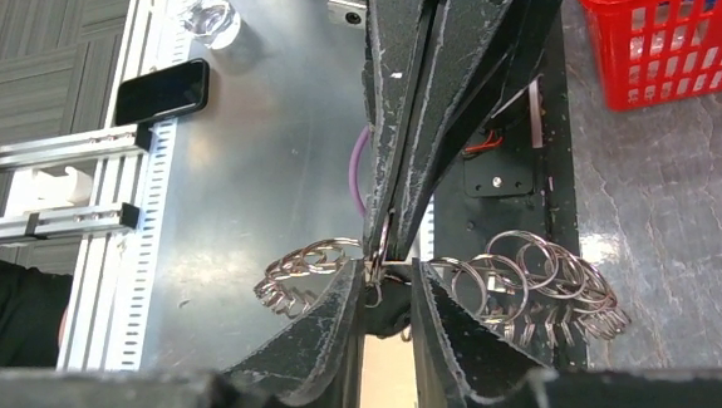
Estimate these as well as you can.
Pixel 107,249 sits 716 mm from the camera.
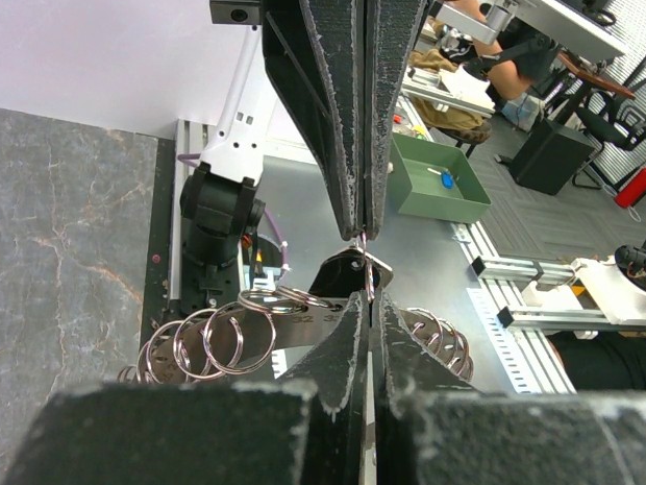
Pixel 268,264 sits 639 mm from the camera.
